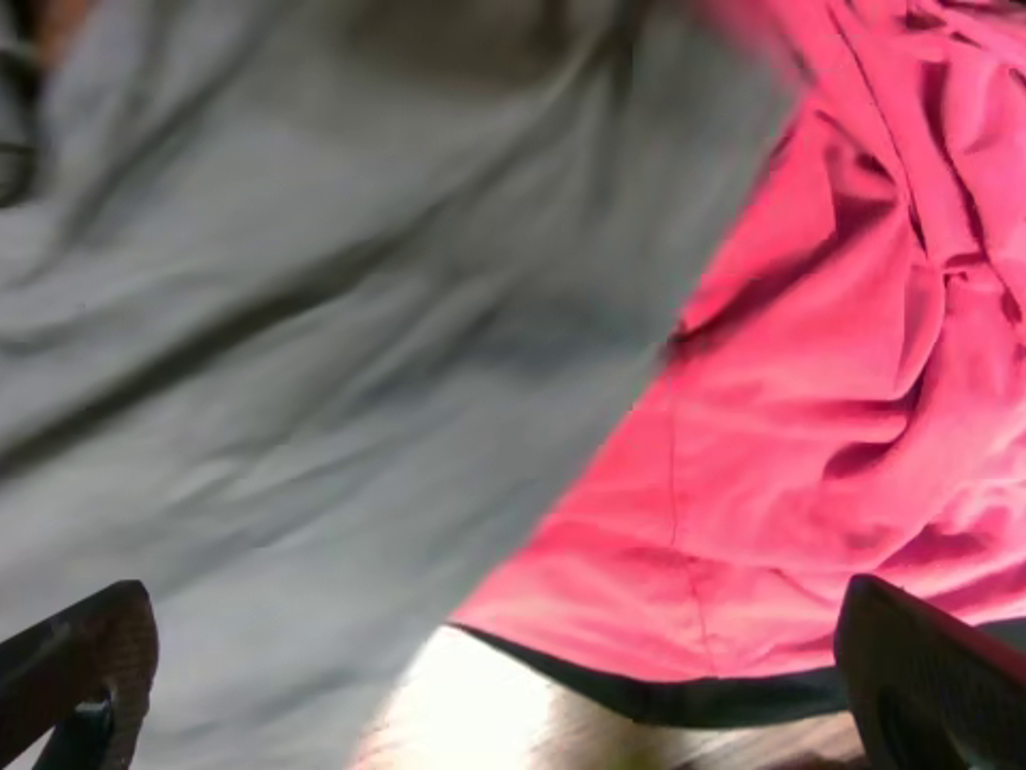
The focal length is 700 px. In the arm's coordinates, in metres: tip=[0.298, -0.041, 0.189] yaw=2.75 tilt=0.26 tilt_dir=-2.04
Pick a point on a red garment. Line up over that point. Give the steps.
Red garment: pixel (892, 420)
Where the gripper would land: (481, 394)
Gap right in the image ≈ 0.157 m
Gap up in the image ≈ -0.006 m
Image right, in the arm's axes = (cos(yaw), sin(yaw)) = (cos(2.75), sin(2.75)) = (-0.924, 0.382)
Image up, in the arm's axes = (-sin(yaw), cos(yaw)) = (-0.382, -0.924)
Move = gap right × image right + gap up × image up = 0.157 × (-0.924, 0.382) + (-0.006) × (-0.382, -0.924) = (-0.143, 0.066) m
New position = tip + move = (0.298, -0.041) + (-0.143, 0.066) = (0.155, 0.025) m
Length of the move = √((-0.143)² + 0.066²) = 0.157 m
Lined up before the move (within 0.02 m)? 0.157 ≥ 0.02, so no
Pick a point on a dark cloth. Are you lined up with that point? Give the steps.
Dark cloth: pixel (231, 366)
Where the gripper would land: (481, 394)
Gap right in the image ≈ -0.099 m
Gap up in the image ≈ 0.010 m
Image right, in the arm's axes = (cos(yaw), sin(yaw)) = (cos(2.75), sin(2.75)) = (-0.924, 0.382)
Image up, in the arm's axes = (-sin(yaw), cos(yaw)) = (-0.382, -0.924)
Move = gap right × image right + gap up × image up = -0.099 × (-0.924, 0.382) + 0.010 × (-0.382, -0.924) = (0.088, -0.047) m
New position = tip + move = (0.298, -0.041) + (0.088, -0.047) = (0.386, -0.088) m
Length of the move = √(0.088² + (-0.047)²) = 0.100 m
Lined up (within 0.02 m)? 0.100 ≥ 0.02, so no
